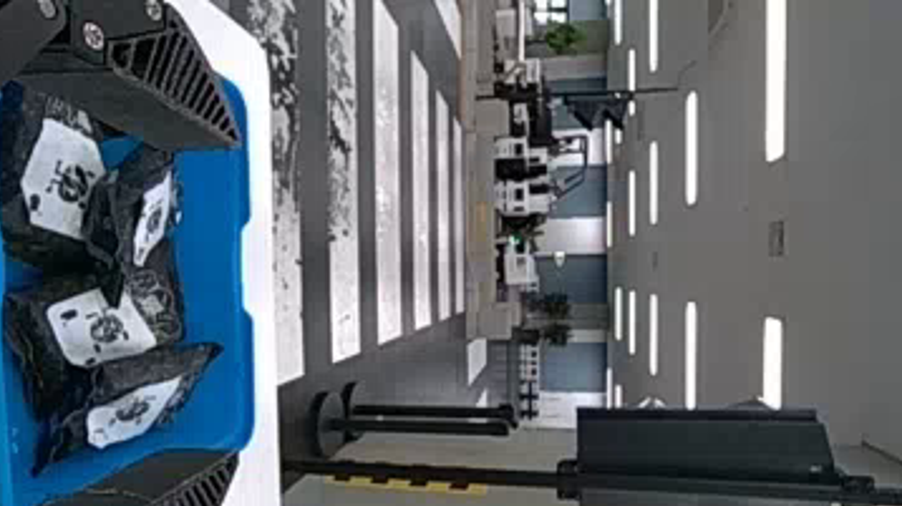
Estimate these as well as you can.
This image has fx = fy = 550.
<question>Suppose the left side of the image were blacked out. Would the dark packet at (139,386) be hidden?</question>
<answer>Yes</answer>
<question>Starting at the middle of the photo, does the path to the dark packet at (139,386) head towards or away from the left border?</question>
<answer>Towards</answer>
